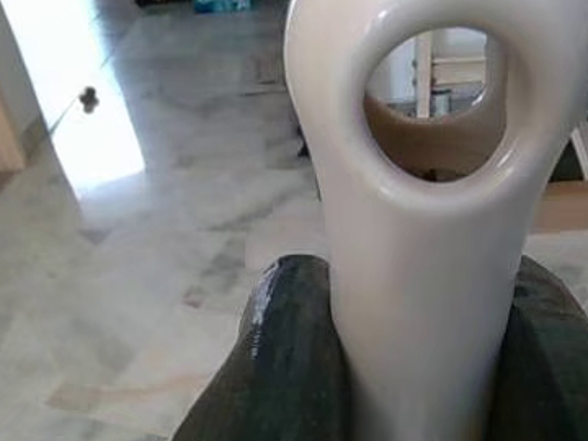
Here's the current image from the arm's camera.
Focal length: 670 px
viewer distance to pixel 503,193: 6.9 centimetres
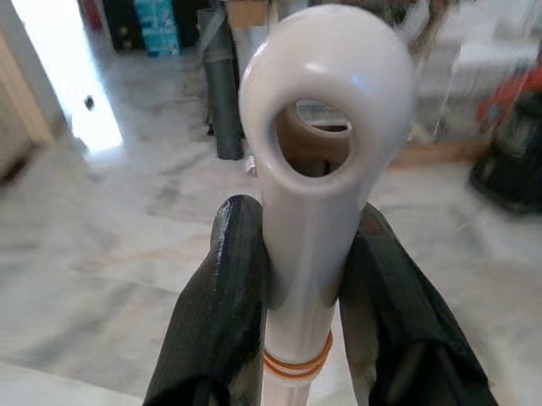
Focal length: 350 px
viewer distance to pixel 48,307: 97.5 centimetres
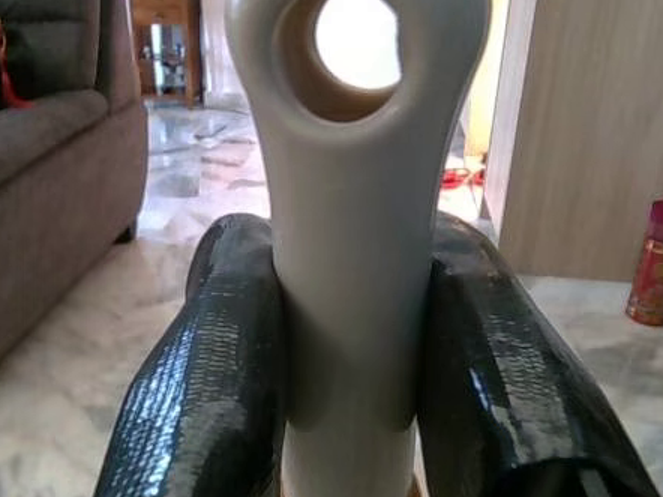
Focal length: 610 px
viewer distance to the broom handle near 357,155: 6.5 centimetres
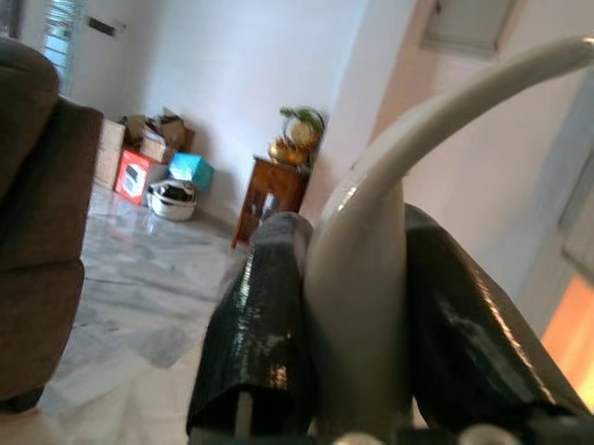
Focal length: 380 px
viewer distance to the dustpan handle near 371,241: 6.2 centimetres
